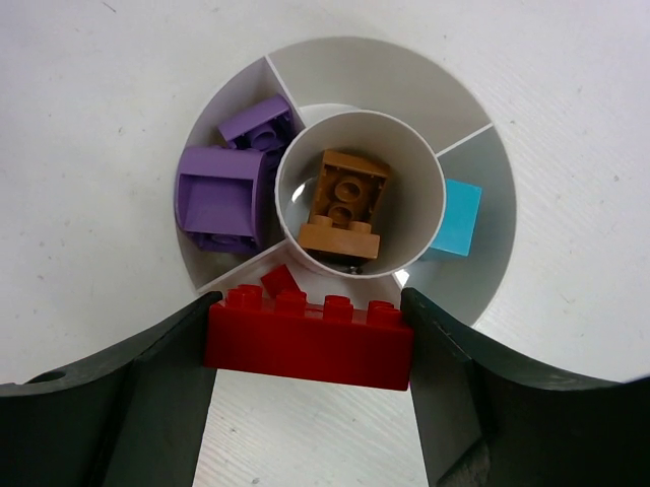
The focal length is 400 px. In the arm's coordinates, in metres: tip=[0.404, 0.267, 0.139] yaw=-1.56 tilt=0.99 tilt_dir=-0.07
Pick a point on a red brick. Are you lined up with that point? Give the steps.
Red brick: at (307, 336)
Spot straight below the gripper: (313, 298)
Error right in the picture ~ -0.004 m
Error up in the picture ~ -0.011 m
Picture right, in the arm's axes = (cos(yaw), sin(yaw)) = (cos(-1.56), sin(-1.56)) = (0.011, -1.000)
Picture up, in the arm's axes = (-sin(yaw), cos(yaw)) = (1.000, 0.011)
Move = error right * picture right + error up * picture up = -0.004 * (0.011, -1.000) + (-0.011) * (1.000, 0.011) = (-0.011, 0.004) m
Goal = tip + move = (0.404, 0.267) + (-0.011, 0.004) = (0.393, 0.271) m
Length of the move = sqrt((-0.011)**2 + 0.004**2) = 0.012 m
Lined up (within 0.02 m)? 0.012 < 0.02, so yes
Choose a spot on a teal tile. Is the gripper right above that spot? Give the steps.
Teal tile: at (454, 231)
Spot straight below the gripper: (313, 298)
Error right in the picture ~ 0.063 m
Error up in the picture ~ 0.027 m
Picture right, in the arm's axes = (cos(yaw), sin(yaw)) = (cos(-1.56), sin(-1.56)) = (0.011, -1.000)
Picture up, in the arm's axes = (-sin(yaw), cos(yaw)) = (1.000, 0.011)
Move = error right * picture right + error up * picture up = 0.063 * (0.011, -1.000) + 0.027 * (1.000, 0.011) = (0.028, -0.063) m
Goal = tip + move = (0.404, 0.267) + (0.028, -0.063) = (0.432, 0.204) m
Length of the move = sqrt(0.028**2 + (-0.063)**2) = 0.069 m
Lined up (within 0.02 m)? 0.069 >= 0.02, so no
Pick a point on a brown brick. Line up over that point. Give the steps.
Brown brick: at (344, 203)
Spot straight below the gripper: (313, 298)
Error right in the picture ~ 0.018 m
Error up in the picture ~ 0.045 m
Picture right, in the arm's axes = (cos(yaw), sin(yaw)) = (cos(-1.56), sin(-1.56)) = (0.011, -1.000)
Picture up, in the arm's axes = (-sin(yaw), cos(yaw)) = (1.000, 0.011)
Move = error right * picture right + error up * picture up = 0.018 * (0.011, -1.000) + 0.045 * (1.000, 0.011) = (0.045, -0.018) m
Goal = tip + move = (0.404, 0.267) + (0.045, -0.018) = (0.449, 0.249) m
Length of the move = sqrt(0.045**2 + (-0.018)**2) = 0.048 m
Lined up to begin with (within 0.02 m)? 0.048 >= 0.02, so no
